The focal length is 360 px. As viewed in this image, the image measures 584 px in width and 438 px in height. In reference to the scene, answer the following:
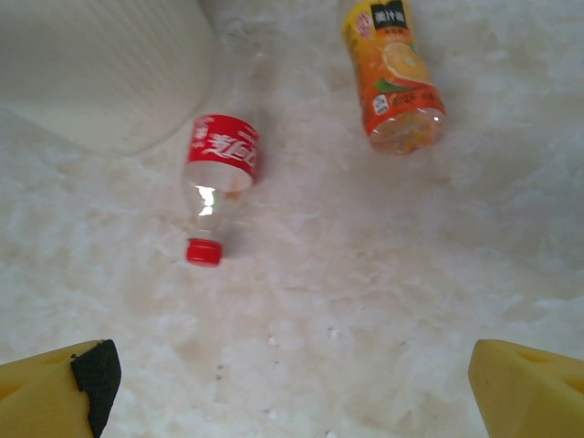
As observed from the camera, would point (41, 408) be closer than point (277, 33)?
Yes

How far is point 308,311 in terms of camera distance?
0.294 metres

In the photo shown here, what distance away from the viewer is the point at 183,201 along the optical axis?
0.367 m

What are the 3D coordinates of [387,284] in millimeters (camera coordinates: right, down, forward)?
(75, 48, 282)

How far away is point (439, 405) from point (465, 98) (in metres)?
0.250

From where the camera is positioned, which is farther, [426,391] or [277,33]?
[277,33]

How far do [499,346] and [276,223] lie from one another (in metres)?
0.254

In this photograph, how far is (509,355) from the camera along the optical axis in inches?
3.10

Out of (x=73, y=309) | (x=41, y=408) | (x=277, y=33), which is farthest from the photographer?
(x=277, y=33)

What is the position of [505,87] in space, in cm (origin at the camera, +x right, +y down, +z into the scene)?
(18.3, -11.7, 30.5)

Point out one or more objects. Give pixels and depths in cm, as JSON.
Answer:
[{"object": "orange-labelled bottle", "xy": [392, 77], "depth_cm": 27.0}, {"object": "red-labelled bottle", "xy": [220, 160], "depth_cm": 29.7}]

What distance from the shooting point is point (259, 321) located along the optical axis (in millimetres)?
303

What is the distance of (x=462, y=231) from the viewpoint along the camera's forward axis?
278 mm

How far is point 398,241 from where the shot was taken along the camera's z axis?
0.291 meters

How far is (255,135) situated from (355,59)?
0.108 m

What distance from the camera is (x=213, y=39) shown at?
41.8cm

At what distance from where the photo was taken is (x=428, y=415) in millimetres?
246

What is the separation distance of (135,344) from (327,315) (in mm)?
182
